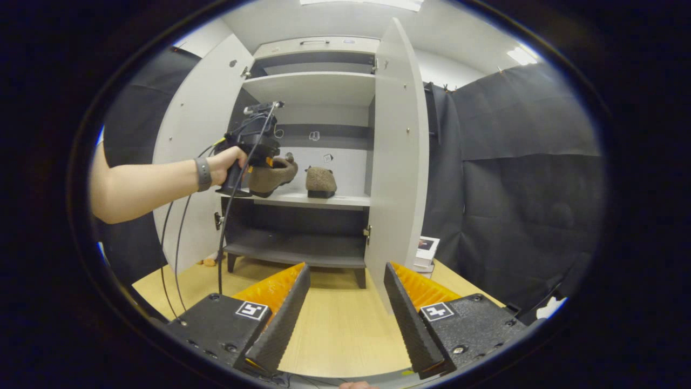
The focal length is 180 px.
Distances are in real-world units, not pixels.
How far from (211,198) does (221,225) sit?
10.0 cm

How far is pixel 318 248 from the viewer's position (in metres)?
0.511

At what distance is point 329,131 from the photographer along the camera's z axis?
27.36 inches

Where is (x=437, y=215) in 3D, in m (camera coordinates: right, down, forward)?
(0.608, 0.126, 1.026)

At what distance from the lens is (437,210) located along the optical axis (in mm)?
1023

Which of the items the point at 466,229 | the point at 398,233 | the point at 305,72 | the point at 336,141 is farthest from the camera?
the point at 466,229

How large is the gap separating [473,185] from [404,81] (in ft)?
3.275

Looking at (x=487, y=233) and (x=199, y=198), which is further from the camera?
(x=487, y=233)

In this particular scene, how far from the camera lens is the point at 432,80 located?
93.5 centimetres

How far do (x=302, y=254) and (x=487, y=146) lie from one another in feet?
3.842

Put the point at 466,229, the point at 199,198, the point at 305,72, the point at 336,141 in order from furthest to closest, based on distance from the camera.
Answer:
the point at 466,229, the point at 336,141, the point at 305,72, the point at 199,198

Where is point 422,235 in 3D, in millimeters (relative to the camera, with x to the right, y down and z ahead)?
(514, 280, 1054)

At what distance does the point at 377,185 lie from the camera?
394mm

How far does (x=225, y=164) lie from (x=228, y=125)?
316 mm

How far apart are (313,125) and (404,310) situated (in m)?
0.775

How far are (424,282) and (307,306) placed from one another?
1.319ft

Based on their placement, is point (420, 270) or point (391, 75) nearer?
point (391, 75)

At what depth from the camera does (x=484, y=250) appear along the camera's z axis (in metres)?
0.786

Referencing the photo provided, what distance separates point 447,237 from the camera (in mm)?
1030

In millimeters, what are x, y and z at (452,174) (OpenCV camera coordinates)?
(708, -183, 976)

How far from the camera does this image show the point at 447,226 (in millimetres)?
1023

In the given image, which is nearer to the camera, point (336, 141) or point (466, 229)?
point (336, 141)

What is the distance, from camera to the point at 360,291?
1.484 feet
